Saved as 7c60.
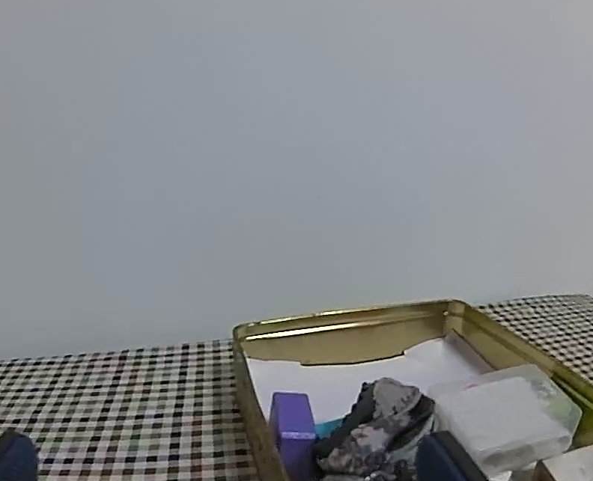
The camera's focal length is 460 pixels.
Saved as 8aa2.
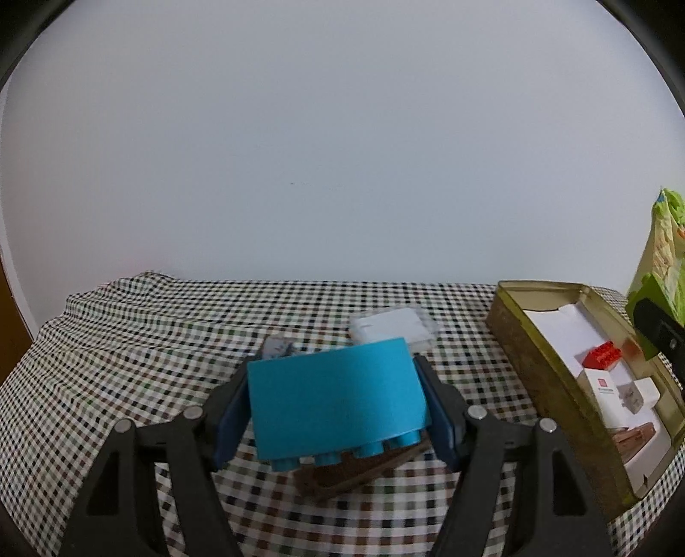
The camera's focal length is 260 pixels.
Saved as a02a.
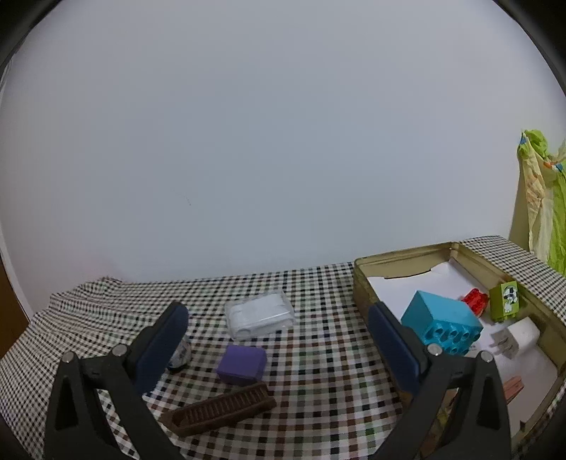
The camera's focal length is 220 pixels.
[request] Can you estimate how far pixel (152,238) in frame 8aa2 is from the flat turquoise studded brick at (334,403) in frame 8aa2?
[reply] 42.5cm.
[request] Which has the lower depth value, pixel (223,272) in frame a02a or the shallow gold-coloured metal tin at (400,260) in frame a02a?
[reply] The shallow gold-coloured metal tin at (400,260) in frame a02a.
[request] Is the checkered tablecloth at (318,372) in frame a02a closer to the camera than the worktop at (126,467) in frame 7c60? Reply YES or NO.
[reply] YES.
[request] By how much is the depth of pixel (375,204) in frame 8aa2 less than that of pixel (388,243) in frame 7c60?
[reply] 9.4cm.
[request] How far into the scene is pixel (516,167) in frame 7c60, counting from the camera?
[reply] 44.3cm.
